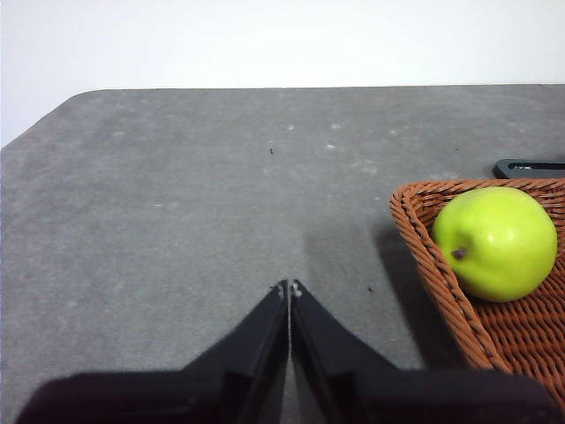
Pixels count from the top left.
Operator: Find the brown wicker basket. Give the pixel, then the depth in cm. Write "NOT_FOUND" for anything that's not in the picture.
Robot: column 441, row 274, 22.2cm
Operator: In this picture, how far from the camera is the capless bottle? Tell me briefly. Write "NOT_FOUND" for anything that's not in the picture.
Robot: NOT_FOUND
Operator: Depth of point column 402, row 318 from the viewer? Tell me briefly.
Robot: Its depth is about 27.6cm.
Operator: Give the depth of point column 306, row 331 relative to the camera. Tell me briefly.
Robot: Estimated at 9.5cm.
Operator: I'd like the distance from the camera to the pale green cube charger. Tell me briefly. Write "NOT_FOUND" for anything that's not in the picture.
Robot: NOT_FOUND
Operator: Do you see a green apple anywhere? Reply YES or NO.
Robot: YES
